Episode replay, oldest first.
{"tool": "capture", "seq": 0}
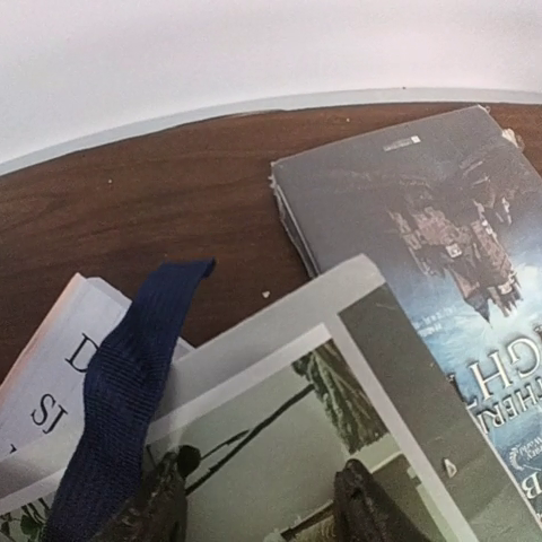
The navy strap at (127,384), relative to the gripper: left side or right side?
I'd say left.
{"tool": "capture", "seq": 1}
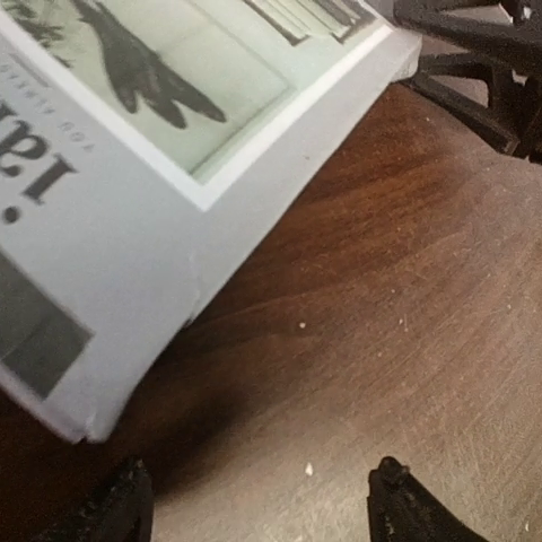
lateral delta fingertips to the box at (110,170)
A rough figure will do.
Something like 2 inches left.
